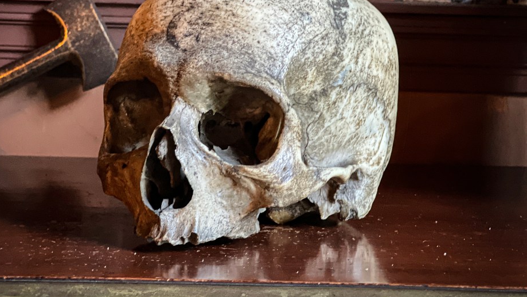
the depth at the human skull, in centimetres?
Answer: 52.0
